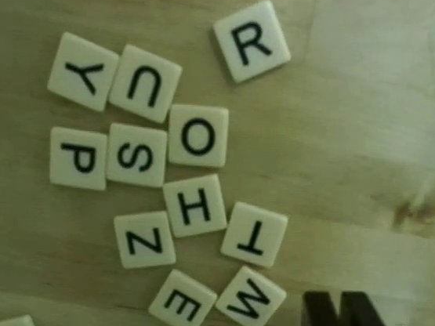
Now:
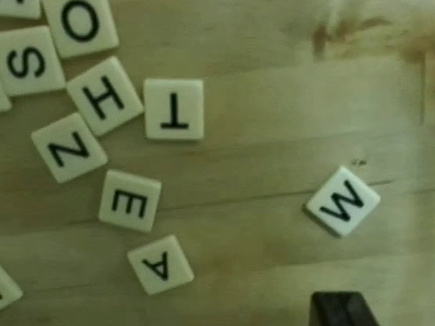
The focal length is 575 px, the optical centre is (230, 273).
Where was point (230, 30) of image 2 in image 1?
[326, 182]
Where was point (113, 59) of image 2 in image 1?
[214, 176]
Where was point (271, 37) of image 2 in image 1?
[360, 199]
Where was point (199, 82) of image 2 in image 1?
[285, 218]
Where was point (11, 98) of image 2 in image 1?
[108, 181]
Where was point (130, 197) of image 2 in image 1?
[185, 299]
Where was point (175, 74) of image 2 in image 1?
[265, 205]
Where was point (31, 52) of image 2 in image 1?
[143, 149]
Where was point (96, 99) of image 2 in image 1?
[186, 206]
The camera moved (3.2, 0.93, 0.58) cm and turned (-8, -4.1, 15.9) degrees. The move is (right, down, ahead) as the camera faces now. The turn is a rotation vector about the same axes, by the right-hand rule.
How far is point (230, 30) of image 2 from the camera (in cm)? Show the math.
Match in image 1: (326, 182)
Lens distortion: small
With the camera's turn undone = (326, 182) rotated by (8, 4.1, -15.9) degrees = (331, 66)
Disparity in x = 331 − 230 = 101 px
Pixels from centre = 331 − 230 = 101 px
Depth = (focal length × move right − pixels from centre × move ahead) ÷ disparity = (575 × 3.2 − 101 × 0.58) ÷ 101 = (1840 − 58.58) ÷ 101 = 1781.42 ÷ 101 = 17.6 cm
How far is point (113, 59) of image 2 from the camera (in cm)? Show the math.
Match in image 1: (214, 176)
Lens distortion: small
With the camera's turn undone = (214, 176) rotated by (8, 4.1, -15.9) degrees = (217, 95)
Disparity in x = 217 − 113 = 104 px
Pixels from centre = 217 − 230 = -13 px
Depth = (focal length × move right − pixels from centre × move ahead) ÷ disparity = (575 × 3.2 − (-13) × 0.58) ÷ 104 = (1840 − (-7.54)) ÷ 104 = 1847.54 ÷ 104 = 17.8 cm
